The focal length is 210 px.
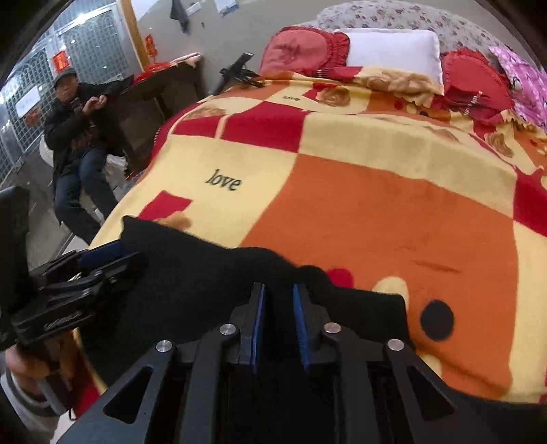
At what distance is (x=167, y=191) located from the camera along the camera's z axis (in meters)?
0.261

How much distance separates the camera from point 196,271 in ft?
0.471

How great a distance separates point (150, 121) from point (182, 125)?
2.012 meters

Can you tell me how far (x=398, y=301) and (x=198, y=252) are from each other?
143 millimetres

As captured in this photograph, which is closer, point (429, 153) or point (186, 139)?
point (429, 153)

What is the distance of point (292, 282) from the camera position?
4.75 inches

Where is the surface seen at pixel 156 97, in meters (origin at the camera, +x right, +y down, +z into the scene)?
(-1.255, -1.407, 1.569)

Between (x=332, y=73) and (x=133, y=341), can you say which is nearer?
(x=133, y=341)

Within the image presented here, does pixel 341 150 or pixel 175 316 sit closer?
pixel 175 316

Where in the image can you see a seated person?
(75, 137)

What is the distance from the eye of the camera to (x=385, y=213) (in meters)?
0.156

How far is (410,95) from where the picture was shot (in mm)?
414

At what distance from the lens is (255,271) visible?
0.128 metres

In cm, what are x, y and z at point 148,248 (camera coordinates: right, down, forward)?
(-12.3, 1.4, 17.3)

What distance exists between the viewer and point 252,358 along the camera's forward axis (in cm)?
6.4

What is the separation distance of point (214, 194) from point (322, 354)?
207 millimetres

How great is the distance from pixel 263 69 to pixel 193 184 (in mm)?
745

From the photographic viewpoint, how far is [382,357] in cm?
6.1

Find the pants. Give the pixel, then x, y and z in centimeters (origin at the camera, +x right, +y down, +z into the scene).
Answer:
(205, 266), at (-5.1, 2.4, 14.3)
